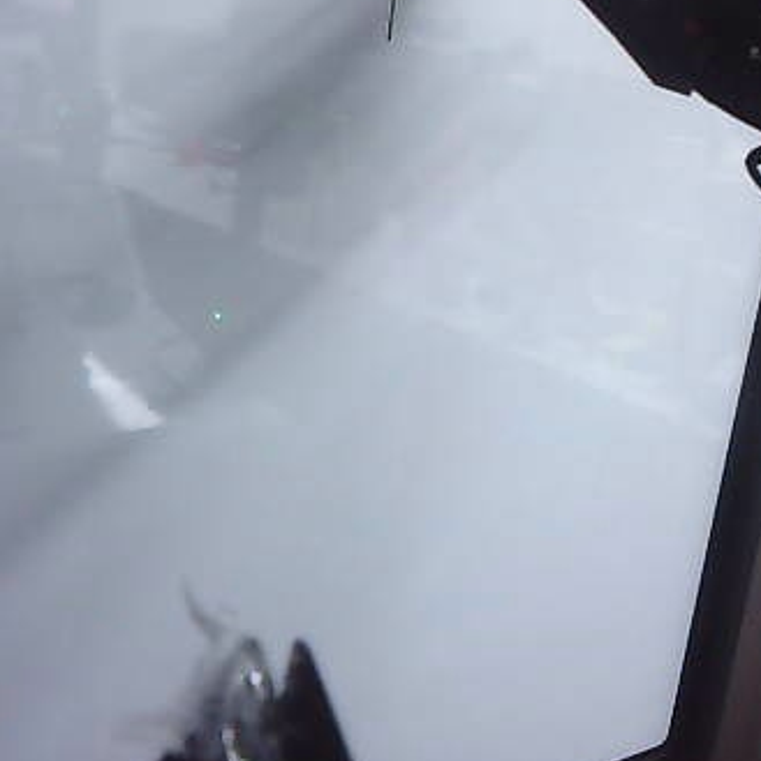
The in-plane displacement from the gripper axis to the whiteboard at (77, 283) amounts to 11.5 cm to the left and 13.9 cm down.
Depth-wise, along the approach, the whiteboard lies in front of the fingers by 30.9 cm.
